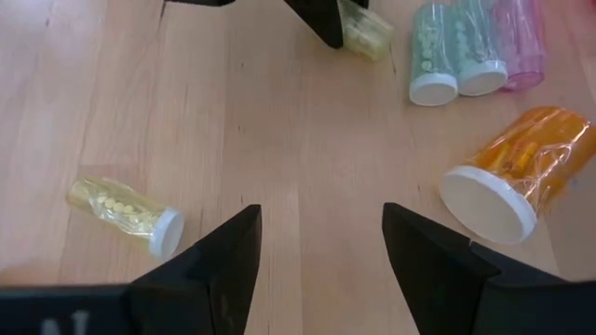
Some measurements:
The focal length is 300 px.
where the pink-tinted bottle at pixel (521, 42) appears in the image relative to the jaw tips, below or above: above
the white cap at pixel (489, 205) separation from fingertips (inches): 4
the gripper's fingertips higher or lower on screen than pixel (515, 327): higher
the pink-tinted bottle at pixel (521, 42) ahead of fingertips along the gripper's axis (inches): 4
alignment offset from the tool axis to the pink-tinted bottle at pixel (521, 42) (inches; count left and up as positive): (-5, 2)
